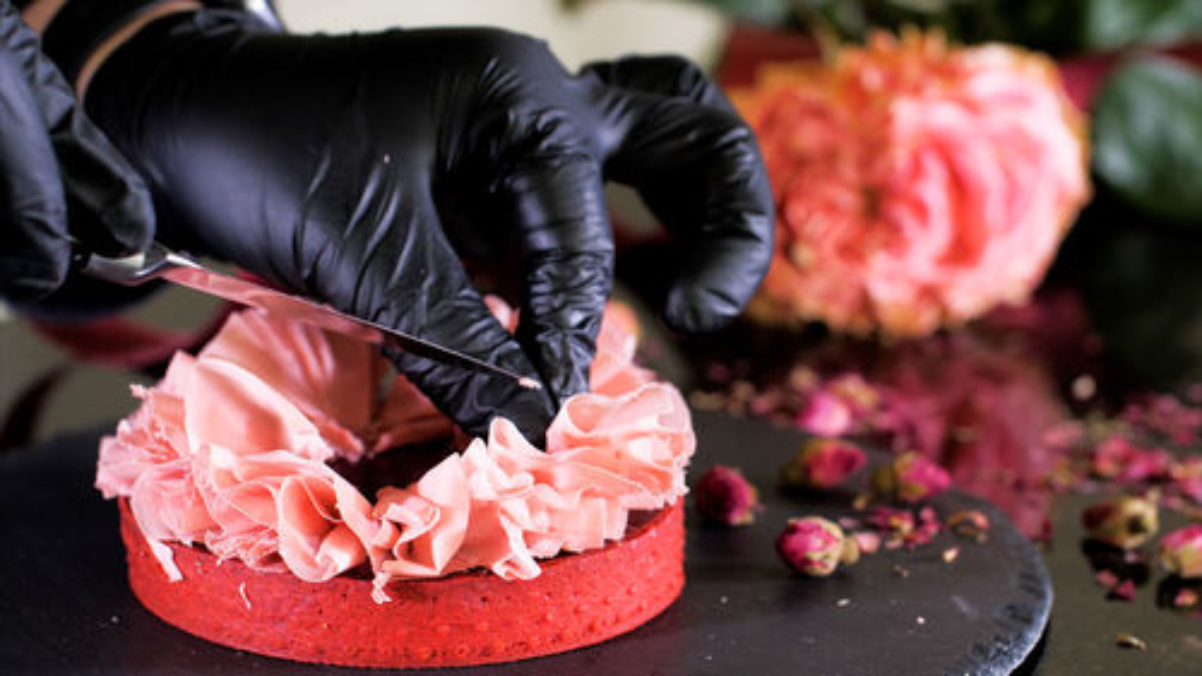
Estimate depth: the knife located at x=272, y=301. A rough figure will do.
Estimated at 53 cm.
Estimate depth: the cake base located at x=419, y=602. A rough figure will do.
Estimated at 51 cm.
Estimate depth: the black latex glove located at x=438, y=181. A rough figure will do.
Estimated at 56 cm.
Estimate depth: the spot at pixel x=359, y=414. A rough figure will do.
Estimated at 59 cm.
